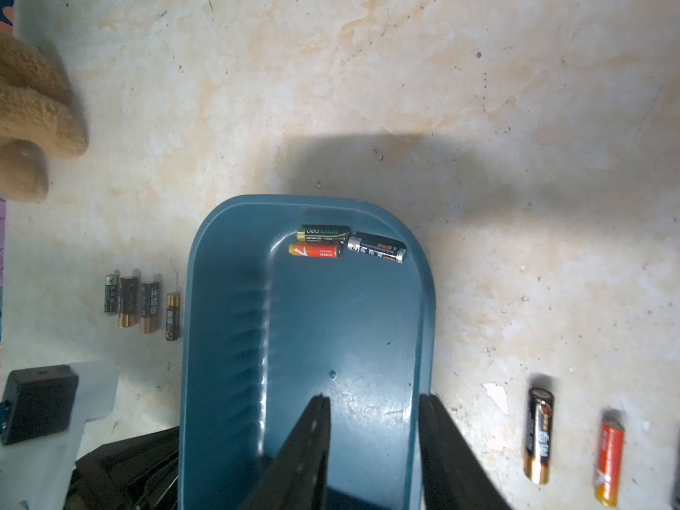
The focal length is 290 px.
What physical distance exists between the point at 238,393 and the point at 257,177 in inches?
6.57

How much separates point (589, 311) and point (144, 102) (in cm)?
42.4

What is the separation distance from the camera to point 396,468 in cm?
20.8

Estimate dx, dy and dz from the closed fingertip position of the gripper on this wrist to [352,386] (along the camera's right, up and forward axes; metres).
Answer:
(-0.002, -0.045, 0.126)

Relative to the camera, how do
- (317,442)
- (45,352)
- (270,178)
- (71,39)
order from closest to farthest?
(317,442)
(270,178)
(71,39)
(45,352)

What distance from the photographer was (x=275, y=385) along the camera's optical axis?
0.248 meters

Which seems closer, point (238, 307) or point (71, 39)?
point (238, 307)

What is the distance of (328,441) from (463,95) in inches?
7.91

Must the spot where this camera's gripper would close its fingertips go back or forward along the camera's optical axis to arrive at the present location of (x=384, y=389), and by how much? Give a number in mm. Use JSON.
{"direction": "forward", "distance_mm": 116}

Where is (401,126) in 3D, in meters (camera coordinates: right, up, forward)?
(0.045, 0.087, 0.203)

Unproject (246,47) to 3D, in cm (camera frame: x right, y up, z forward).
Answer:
(-8.1, 17.1, 25.7)

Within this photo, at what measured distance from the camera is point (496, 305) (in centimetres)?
18.1

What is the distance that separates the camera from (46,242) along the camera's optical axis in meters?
0.396

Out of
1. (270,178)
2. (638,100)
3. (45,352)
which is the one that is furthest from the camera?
(45,352)

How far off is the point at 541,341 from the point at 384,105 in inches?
7.20

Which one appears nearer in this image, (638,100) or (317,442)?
(317,442)

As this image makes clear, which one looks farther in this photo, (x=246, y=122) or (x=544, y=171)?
(x=246, y=122)

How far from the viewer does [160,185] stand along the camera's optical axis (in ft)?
1.003

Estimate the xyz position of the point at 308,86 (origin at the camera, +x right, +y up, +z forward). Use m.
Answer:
(-0.025, 0.127, 0.233)

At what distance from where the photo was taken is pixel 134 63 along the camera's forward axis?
1.041 feet

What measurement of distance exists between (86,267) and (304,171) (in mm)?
307

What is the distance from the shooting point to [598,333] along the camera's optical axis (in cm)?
15.9

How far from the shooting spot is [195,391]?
7.92 inches

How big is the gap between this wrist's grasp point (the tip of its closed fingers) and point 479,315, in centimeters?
12.2

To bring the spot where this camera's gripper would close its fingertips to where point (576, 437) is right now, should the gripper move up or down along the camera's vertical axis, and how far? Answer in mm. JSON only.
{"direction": "down", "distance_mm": 54}

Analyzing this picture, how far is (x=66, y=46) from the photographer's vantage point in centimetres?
36.6

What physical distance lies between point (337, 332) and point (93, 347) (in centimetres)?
32.0
